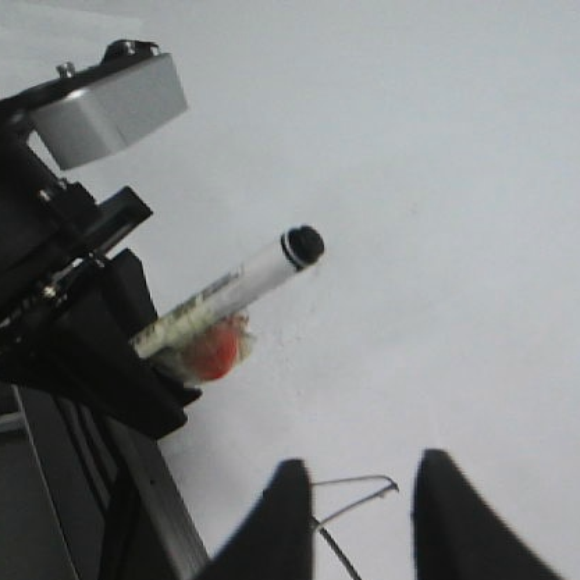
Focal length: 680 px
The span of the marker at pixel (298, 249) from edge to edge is 1.4 cm.
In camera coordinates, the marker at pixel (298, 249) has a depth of 25.1 cm.
